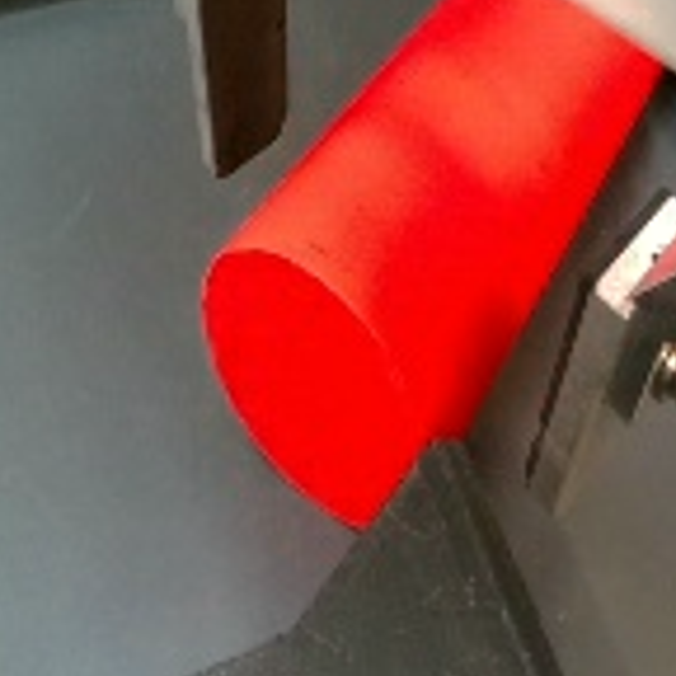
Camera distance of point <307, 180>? 12.8 centimetres
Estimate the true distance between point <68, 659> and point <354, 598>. 5.7 centimetres
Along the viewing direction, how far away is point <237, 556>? 14.4 centimetres
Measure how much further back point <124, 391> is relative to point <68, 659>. 3.5 centimetres
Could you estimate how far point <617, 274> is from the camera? 10.5 centimetres
